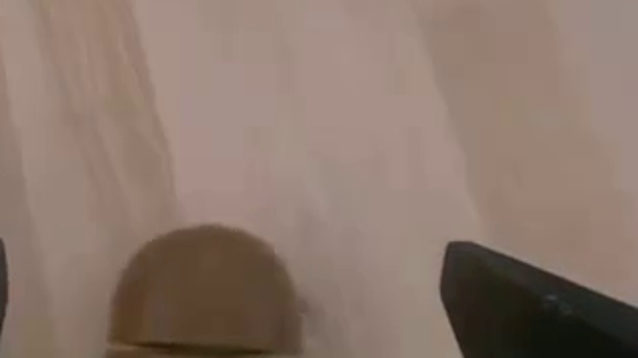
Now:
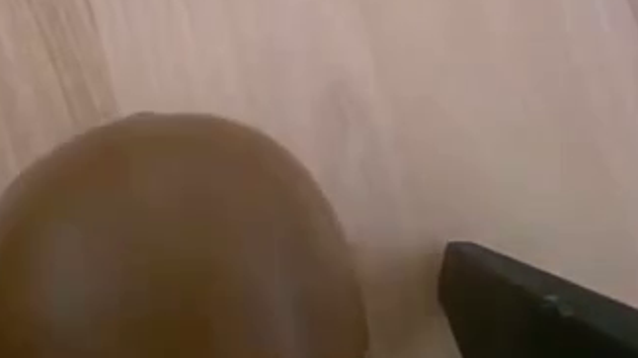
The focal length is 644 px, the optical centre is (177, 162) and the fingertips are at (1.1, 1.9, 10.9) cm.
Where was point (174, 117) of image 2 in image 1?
[217, 228]
